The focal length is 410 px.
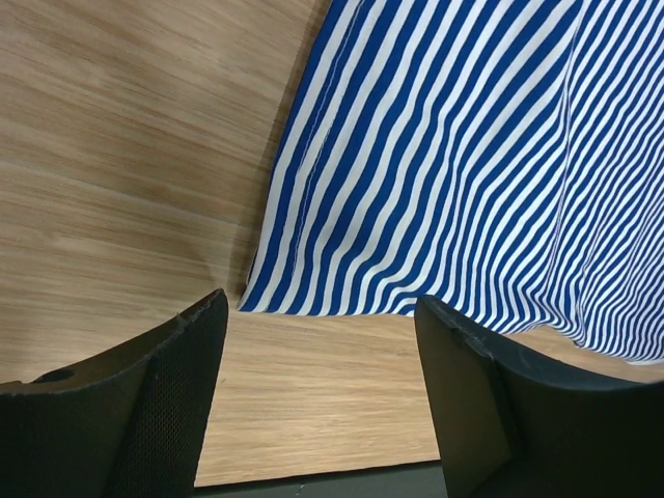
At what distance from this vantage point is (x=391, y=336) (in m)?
0.215

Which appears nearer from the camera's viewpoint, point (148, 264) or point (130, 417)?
point (130, 417)

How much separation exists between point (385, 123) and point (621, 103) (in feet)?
0.476

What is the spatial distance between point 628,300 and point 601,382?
295 mm

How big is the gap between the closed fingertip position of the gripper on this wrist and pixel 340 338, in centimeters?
5.5

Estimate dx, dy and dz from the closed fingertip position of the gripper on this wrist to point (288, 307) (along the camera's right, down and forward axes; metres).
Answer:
(-0.015, 0.005, 0.016)

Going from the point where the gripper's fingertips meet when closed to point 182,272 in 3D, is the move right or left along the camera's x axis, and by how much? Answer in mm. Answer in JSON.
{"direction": "left", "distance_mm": 51}

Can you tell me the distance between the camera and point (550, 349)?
304 millimetres

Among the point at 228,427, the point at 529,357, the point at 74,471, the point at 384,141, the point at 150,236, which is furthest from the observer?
the point at 228,427

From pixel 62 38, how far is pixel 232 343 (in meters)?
0.118

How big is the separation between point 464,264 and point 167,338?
0.495ft

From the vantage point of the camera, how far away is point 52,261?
12.5cm

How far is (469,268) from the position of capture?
0.206 metres

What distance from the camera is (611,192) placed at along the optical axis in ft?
0.780

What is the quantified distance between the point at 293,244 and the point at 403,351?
0.105 metres

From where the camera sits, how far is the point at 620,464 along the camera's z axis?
2.02 inches

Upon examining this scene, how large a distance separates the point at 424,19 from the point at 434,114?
35 millimetres

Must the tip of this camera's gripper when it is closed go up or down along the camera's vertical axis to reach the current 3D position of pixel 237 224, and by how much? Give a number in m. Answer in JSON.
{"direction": "up", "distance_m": 0.028}

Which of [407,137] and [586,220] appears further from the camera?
[586,220]

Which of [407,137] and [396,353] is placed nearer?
[407,137]

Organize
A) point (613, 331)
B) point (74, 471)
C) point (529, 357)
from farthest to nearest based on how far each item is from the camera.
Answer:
point (613, 331) > point (529, 357) > point (74, 471)

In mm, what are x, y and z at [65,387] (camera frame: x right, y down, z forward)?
(-42, 22, 64)

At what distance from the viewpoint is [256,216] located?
15.0 centimetres

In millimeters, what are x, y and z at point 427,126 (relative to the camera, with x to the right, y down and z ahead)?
(38, -50, 162)

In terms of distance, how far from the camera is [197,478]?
20.0 centimetres

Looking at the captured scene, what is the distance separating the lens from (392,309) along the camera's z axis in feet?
0.663

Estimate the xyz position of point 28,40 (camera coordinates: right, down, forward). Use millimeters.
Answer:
(-76, -53, 101)
